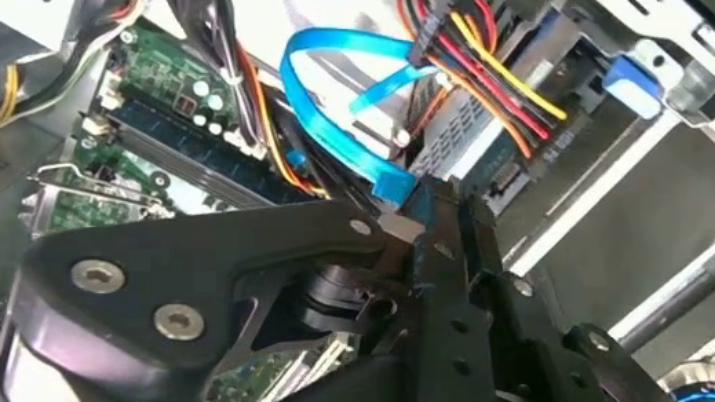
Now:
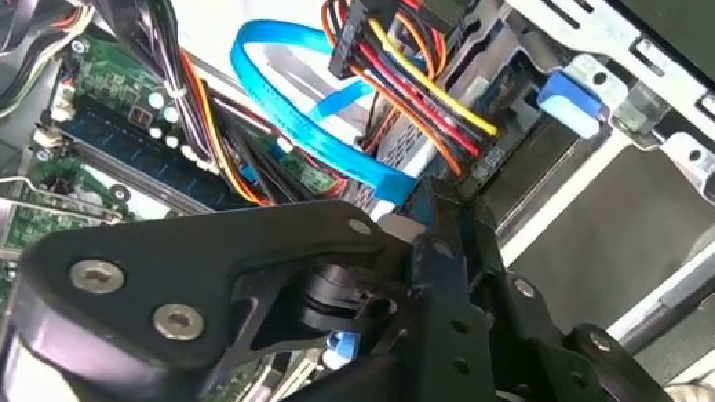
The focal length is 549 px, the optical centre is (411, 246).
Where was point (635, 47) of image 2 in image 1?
[697, 32]
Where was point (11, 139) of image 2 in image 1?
[55, 128]
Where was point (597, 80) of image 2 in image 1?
[656, 63]
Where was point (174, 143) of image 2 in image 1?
[217, 130]
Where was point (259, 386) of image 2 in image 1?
[299, 363]
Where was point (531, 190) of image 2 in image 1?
[586, 166]
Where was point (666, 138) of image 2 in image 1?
[712, 116]
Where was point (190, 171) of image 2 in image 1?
[233, 156]
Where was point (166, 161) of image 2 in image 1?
[209, 148]
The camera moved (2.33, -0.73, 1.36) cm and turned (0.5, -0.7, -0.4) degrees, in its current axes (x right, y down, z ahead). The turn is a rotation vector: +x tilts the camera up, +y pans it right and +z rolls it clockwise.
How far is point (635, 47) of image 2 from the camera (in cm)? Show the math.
Match in image 1: (697, 32)
Lens distortion: small
Without the rotation = (697, 32) rotated by (-0.5, 0.7, 0.4) degrees = (706, 38)
Disparity in x = 706 - 635 = 71 px
Pixels from centre = 706 - 411 = 295 px
Depth = (focal length * move right - pixels from centre * move ahead) / disparity = (549 * 2.33 - 295 * 1.36) / 71 = (1279.17 - 401.2) / 71 = 877.97 / 71 = 12.4 cm
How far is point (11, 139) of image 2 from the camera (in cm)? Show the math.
Match in image 1: (55, 128)
Lens distortion: small
Without the rotation = (55, 128) rotated by (-0.5, 0.7, 0.4) degrees = (66, 131)
Disparity in x = 66 - 11 = 55 px
Pixels from centre = 66 - 411 = -345 px
Depth = (focal length * move right - pixels from centre * move ahead) / disparity = (549 * 2.33 - (-345) * 1.36) / 55 = (1279.17 - (-469.2)) / 55 = 1748.37 / 55 = 31.8 cm
